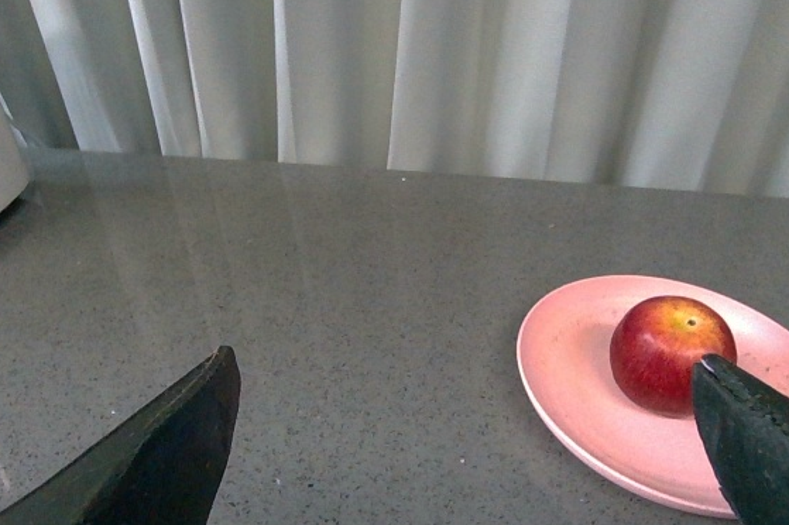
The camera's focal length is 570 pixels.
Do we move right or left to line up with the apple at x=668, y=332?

Right

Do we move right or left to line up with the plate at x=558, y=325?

Right

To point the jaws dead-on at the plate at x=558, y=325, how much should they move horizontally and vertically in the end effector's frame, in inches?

Right 4.6 in, down 8.5 in

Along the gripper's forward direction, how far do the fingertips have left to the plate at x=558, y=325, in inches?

11.6 in

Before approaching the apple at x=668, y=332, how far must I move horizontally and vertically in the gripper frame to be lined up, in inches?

Right 6.3 in, down 6.2 in

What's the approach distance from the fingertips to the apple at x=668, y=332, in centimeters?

21.2 cm

